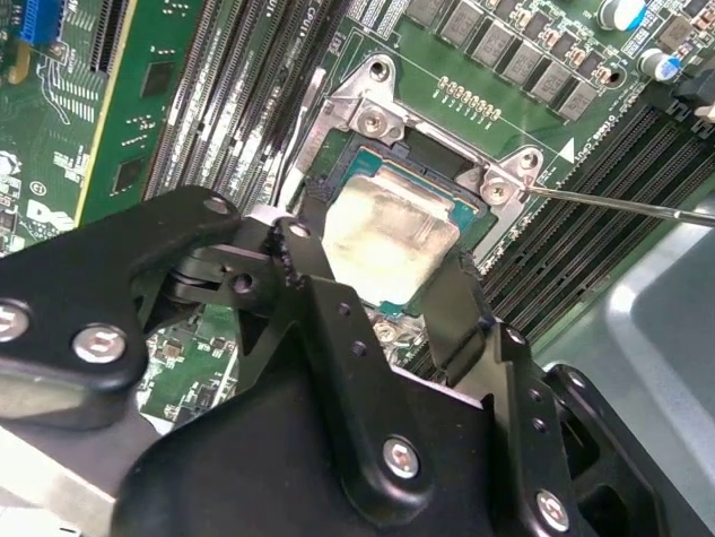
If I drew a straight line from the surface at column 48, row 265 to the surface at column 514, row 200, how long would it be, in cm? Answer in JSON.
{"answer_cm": 13.1}

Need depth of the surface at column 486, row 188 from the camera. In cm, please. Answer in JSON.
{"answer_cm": 14.3}

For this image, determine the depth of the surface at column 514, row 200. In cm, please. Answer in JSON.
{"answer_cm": 14.9}

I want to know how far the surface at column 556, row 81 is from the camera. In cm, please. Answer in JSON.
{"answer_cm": 12.7}

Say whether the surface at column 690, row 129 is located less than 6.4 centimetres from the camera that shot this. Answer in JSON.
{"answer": false}

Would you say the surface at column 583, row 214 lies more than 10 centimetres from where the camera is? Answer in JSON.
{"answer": true}

